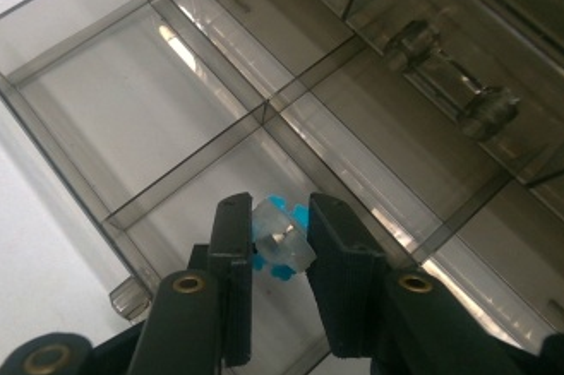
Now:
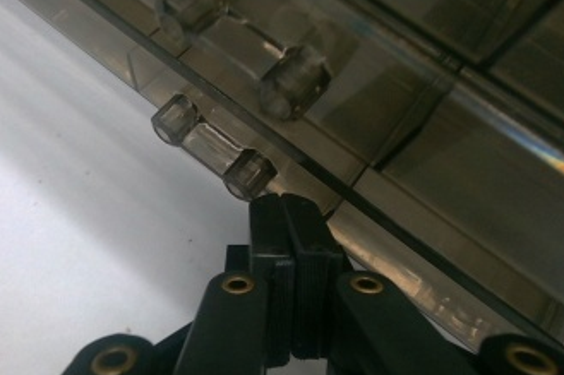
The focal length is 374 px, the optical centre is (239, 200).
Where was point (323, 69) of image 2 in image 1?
[514, 107]
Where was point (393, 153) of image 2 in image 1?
[551, 176]
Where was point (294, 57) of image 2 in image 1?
[493, 94]
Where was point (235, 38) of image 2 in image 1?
[444, 72]
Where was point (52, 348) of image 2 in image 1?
hidden
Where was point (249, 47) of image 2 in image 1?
[453, 80]
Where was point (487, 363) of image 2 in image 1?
on the gripper
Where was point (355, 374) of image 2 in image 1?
on the gripper
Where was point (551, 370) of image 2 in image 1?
on the gripper
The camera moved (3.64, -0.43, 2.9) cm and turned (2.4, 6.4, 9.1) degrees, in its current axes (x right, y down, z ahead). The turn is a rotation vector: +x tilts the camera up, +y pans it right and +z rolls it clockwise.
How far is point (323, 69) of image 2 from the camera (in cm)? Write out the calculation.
In image 1: (514, 107)
Lens distortion: small
With the camera's turn undone = (514, 107) rotated by (-2.4, -6.4, -9.1) degrees = (437, 93)
Shift in x = 437 − 323 = 114 px
Pixels from centre = 437 − 239 = 198 px
Depth = (focal length × move right − pixels from centre × move ahead) ÷ shift = (374 × 3.64 − 198 × 2.9) ÷ 114 = (1361.36 − 574.2) ÷ 114 = 787.16 ÷ 114 = 6.9 cm
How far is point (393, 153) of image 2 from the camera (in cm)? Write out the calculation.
In image 1: (551, 176)
Lens distortion: small
With the camera's turn undone = (551, 176) rotated by (-2.4, -6.4, -9.1) degrees = (479, 151)
Shift in x = 479 − 393 = 86 px
Pixels from centre = 479 − 239 = 240 px
Depth = (focal length × move right − pixels from centre × move ahead) ÷ shift = (374 × 3.64 − 240 × 2.9) ÷ 86 = (1361.36 − 696) ÷ 86 = 665.36 ÷ 86 = 7.7 cm
